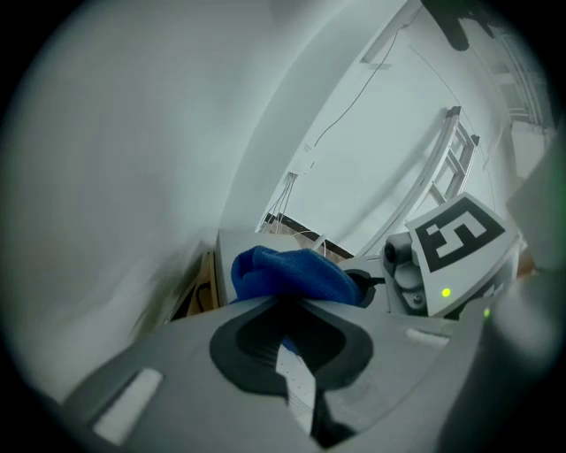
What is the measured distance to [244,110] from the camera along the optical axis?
0.616ft

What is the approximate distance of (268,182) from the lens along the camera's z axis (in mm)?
323

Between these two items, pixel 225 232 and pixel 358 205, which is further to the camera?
pixel 358 205

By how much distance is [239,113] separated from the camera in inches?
7.21

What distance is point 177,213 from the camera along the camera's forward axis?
0.183 m

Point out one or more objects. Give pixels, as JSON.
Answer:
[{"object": "cloth", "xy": [292, 275]}, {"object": "router", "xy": [298, 376]}]

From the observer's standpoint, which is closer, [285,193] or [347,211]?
[285,193]

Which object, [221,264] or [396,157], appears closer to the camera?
[221,264]

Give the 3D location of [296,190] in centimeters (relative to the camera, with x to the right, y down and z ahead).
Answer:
(9.2, -29.5, 106.8)

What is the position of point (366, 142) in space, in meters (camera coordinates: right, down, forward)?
(0.605, -0.627, 0.811)

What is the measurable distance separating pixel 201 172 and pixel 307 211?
100.7 cm

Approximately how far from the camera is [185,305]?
0.326 meters

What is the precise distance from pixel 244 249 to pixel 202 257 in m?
0.227

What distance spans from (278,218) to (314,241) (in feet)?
1.346

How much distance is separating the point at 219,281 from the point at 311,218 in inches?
40.45

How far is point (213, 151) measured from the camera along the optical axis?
0.624ft

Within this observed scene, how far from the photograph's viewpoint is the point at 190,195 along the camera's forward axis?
0.195 metres

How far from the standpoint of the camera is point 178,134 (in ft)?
0.356
